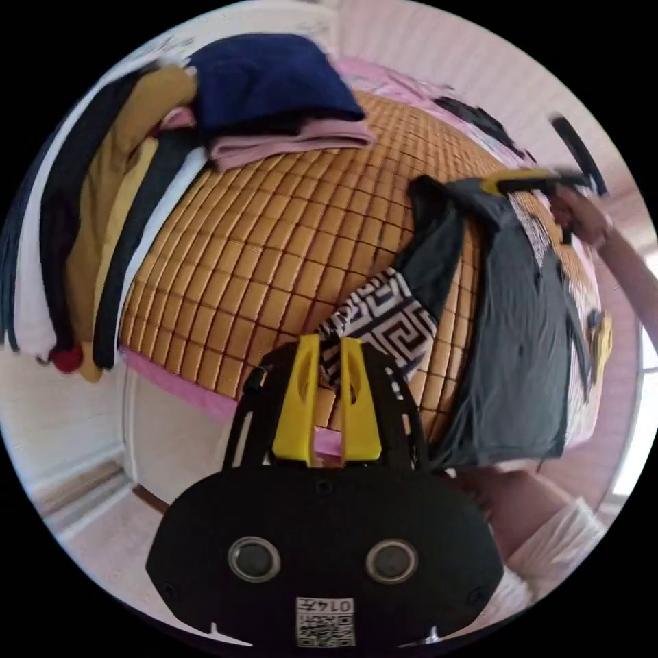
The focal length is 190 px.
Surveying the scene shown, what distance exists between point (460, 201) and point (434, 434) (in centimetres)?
46.5

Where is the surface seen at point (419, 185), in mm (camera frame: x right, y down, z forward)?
(181, -310, 307)

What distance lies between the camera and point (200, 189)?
0.250 meters

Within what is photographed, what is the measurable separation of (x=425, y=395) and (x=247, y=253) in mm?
334

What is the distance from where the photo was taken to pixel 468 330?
0.284 meters

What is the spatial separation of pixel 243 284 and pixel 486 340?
41.0 cm

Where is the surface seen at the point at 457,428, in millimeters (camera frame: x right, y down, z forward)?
(200, 149, 251)

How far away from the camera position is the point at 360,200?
11.09 inches

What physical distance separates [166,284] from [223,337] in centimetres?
14.0

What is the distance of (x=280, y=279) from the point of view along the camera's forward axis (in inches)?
9.89

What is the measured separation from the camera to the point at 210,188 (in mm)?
252

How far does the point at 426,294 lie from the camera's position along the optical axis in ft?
0.879

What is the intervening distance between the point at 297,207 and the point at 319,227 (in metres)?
0.054

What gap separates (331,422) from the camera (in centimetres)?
22.9

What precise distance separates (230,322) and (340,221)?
0.221m

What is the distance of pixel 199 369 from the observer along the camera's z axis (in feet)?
0.740

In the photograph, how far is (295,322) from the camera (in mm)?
248

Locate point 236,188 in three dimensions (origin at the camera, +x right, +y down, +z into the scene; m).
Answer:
(-0.169, -0.259, 0.259)
